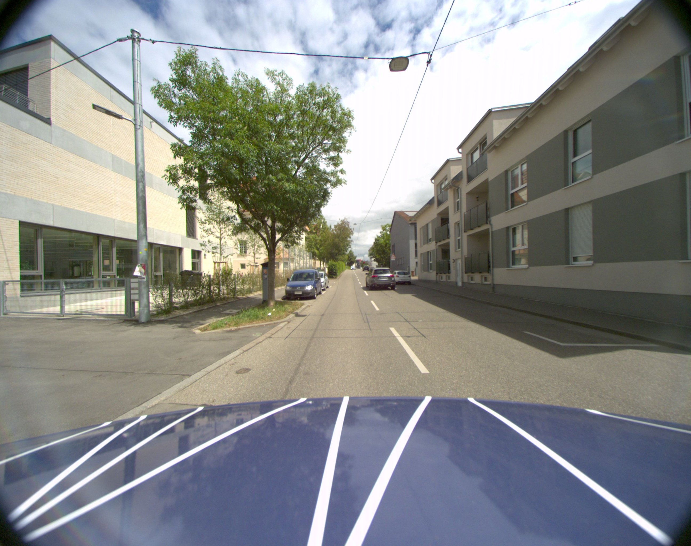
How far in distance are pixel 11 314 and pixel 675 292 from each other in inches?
823

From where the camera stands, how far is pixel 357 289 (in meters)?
20.3

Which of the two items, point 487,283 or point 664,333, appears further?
point 487,283

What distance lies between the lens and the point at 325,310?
1061 cm

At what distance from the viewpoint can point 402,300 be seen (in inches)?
532

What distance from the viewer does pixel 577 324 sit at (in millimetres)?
7008

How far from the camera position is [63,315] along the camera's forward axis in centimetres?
841

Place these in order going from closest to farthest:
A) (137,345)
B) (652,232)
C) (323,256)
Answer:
(137,345) < (652,232) < (323,256)

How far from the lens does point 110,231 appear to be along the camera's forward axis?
13.0 metres

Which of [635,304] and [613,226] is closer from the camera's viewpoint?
[635,304]

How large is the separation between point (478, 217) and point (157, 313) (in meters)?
16.6

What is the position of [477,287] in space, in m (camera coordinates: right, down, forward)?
(8.36, 0.77, 15.49)

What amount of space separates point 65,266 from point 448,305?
37.8 m

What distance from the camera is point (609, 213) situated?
749cm

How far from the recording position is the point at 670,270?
6078 millimetres

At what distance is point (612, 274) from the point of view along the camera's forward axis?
7.44 metres

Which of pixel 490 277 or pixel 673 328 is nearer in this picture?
pixel 673 328

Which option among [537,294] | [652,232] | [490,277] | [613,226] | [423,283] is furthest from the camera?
[423,283]

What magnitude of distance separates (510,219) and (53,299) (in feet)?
69.6

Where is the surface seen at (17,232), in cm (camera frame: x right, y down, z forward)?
(-1272, -168, 939)

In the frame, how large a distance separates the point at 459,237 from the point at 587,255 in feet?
34.0

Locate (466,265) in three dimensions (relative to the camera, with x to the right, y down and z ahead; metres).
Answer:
(8.26, -0.70, 16.71)

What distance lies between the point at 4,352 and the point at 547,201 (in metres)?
16.9
